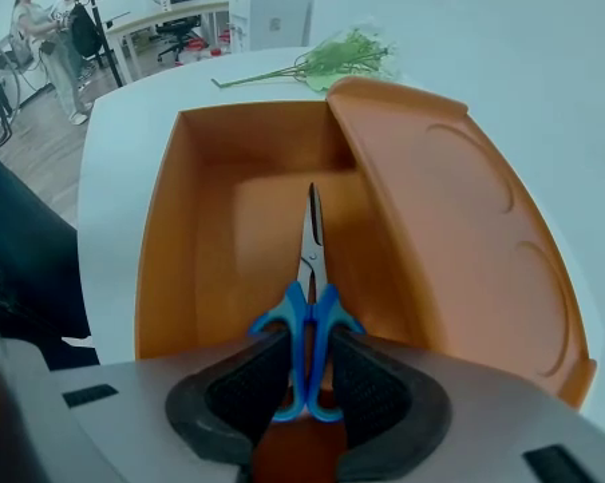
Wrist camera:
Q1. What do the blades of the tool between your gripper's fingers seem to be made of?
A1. The blades seem to be made of metal.

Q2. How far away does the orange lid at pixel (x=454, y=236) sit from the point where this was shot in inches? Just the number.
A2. 3.6

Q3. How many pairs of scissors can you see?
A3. There is one pair of scissors.

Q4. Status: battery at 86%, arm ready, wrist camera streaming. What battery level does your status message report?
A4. 86%

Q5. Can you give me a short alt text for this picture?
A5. Gripper holding blue-handled scissors over an open orange box

